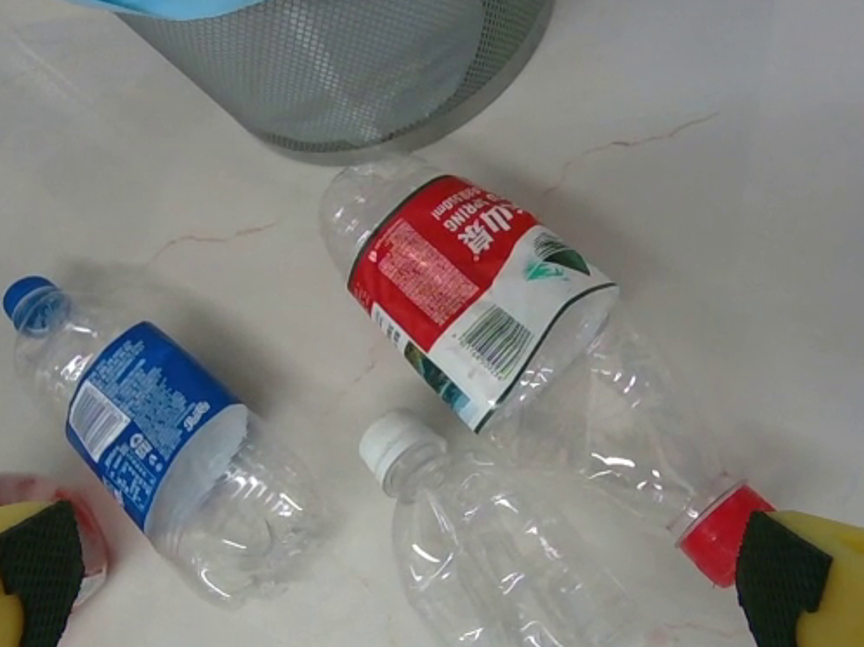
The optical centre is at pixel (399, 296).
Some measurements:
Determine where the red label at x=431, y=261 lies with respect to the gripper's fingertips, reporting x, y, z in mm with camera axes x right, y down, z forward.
(12, -49, 194)
